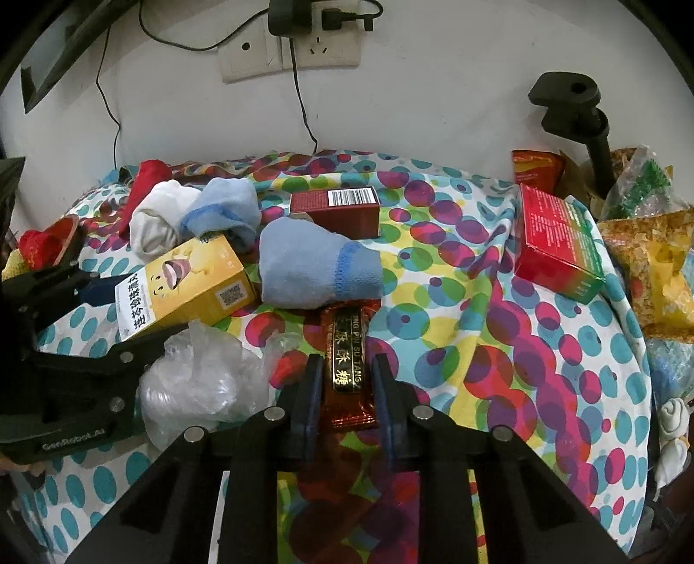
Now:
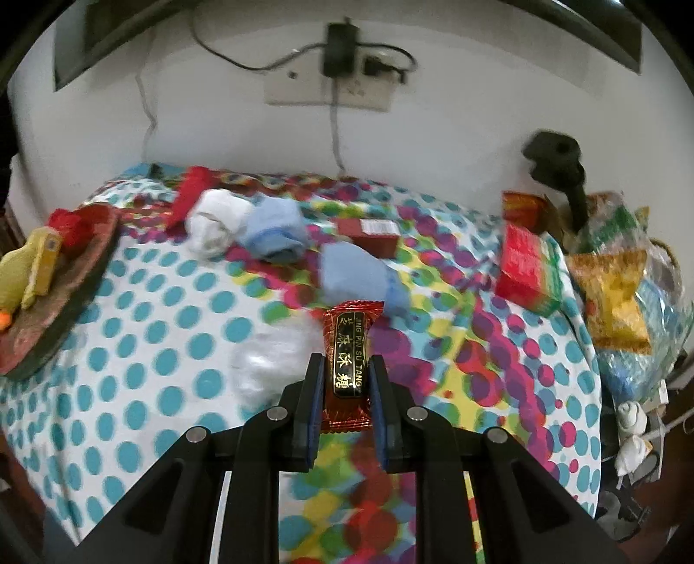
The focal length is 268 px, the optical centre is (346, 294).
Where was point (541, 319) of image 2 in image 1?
[578, 306]
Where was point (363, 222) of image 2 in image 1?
[330, 194]
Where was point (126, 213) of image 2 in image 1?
[92, 222]
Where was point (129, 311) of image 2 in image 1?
[77, 329]
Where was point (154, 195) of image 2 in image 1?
[117, 200]
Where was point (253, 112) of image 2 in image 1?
[211, 95]
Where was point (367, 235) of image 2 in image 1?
[332, 208]
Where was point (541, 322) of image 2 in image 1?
[579, 311]
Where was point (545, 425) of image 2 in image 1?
[590, 457]
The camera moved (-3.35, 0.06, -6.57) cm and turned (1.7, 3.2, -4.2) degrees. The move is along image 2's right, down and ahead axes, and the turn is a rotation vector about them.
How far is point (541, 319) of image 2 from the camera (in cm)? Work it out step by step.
Same point in image 1: (578, 306)
Lens distortion: too large to triangulate
Depth: about 22.0 cm
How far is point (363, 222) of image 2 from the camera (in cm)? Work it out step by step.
Same point in image 1: (330, 194)
Lens distortion: small
With the camera's turn undone = (330, 194) rotated by (-1.7, -3.2, 4.2) degrees = (322, 201)
Disparity in x = 322 - 363 = -41 px
Pixels from centre = 322 - 346 = -24 px
Depth = (focal length * move right - pixels from centre * move ahead) / disparity = (268 * (-3.35) - (-24) * (-6.57)) / (-41) = (-897.8 - 157.68) / (-41) = -1055.48 / (-41) = 25.7 cm
